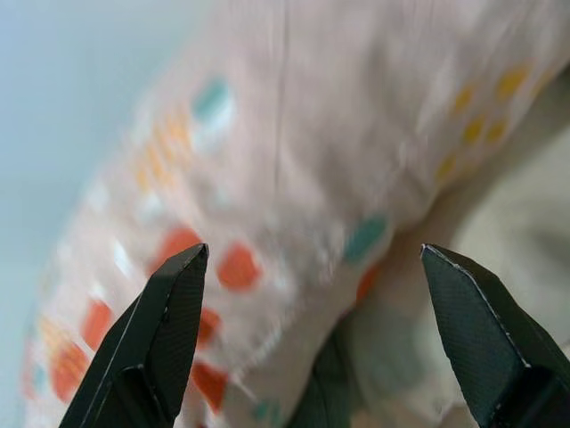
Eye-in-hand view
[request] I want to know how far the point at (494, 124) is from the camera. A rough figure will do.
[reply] The depth of the point at (494, 124) is 21 centimeters.
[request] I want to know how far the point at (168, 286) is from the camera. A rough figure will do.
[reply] The depth of the point at (168, 286) is 8 centimeters.
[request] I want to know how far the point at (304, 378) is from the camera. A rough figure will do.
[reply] The depth of the point at (304, 378) is 24 centimeters.
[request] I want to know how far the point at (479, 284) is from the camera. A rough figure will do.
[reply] The depth of the point at (479, 284) is 8 centimeters.
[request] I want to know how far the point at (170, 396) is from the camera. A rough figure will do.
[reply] The depth of the point at (170, 396) is 8 centimeters.
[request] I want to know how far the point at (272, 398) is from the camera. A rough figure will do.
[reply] The depth of the point at (272, 398) is 21 centimeters.
